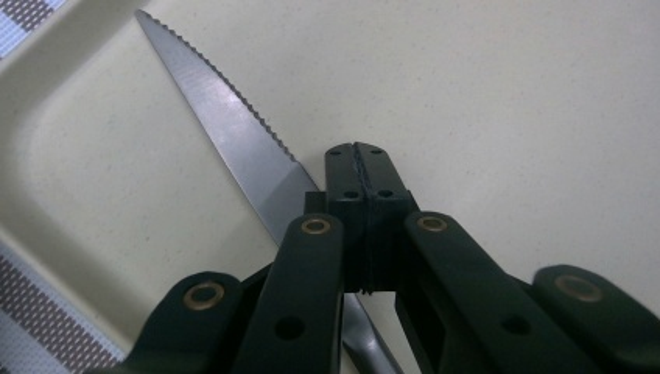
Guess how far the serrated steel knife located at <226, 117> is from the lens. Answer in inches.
The camera is 4 inches from the serrated steel knife located at <226, 117>.
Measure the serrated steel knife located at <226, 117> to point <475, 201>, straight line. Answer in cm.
They're about 9 centimeters apart.
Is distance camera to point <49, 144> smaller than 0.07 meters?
no
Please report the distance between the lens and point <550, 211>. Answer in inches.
Looks like 5 inches.
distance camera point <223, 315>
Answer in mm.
About 54 millimeters from the camera.
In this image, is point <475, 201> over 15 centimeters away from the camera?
no
